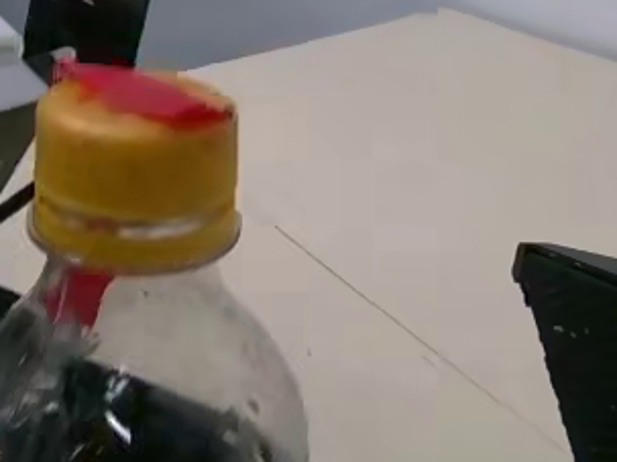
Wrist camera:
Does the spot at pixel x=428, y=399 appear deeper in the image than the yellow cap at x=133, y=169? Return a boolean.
True
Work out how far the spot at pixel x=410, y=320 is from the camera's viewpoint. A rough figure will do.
43 cm or so.
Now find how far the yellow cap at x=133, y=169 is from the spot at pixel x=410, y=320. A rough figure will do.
Around 35 cm.
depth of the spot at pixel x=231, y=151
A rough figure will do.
Around 11 cm.
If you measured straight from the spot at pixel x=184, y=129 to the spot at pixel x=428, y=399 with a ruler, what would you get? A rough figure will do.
roughly 30 cm
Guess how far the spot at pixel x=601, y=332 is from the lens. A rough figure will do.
Depth: 9 cm.
